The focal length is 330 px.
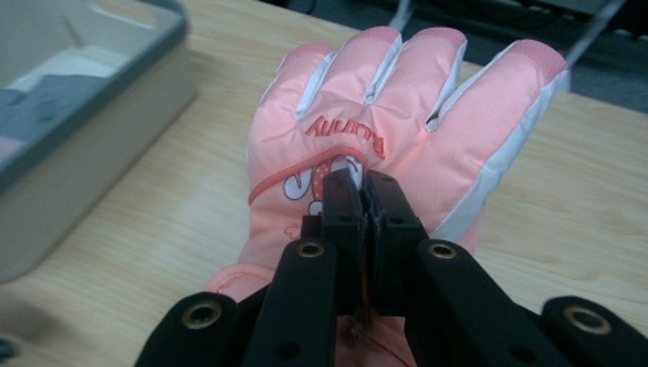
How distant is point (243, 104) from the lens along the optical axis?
360 millimetres

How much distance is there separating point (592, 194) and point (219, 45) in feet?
1.469

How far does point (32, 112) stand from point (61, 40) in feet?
0.426

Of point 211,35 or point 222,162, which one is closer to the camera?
point 222,162

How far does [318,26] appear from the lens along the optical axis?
456mm

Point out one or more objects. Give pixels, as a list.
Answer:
- pink glove [382,138]

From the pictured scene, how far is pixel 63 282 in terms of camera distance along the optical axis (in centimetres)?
24.2

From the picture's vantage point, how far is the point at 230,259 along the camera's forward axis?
262 millimetres

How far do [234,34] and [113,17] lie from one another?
137 millimetres

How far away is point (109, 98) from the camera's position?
0.242m

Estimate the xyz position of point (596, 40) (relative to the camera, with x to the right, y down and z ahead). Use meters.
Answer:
(1.359, -0.709, 1.640)

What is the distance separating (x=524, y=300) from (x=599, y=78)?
66.62 inches

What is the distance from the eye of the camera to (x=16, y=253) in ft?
0.740

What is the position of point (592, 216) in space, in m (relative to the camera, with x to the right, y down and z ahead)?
(0.256, 0.032, 0.314)

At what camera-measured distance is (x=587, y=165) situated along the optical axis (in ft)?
1.149

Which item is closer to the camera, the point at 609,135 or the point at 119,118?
the point at 119,118

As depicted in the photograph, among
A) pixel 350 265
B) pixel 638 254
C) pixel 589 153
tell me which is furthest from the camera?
pixel 589 153

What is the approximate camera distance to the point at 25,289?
0.777ft
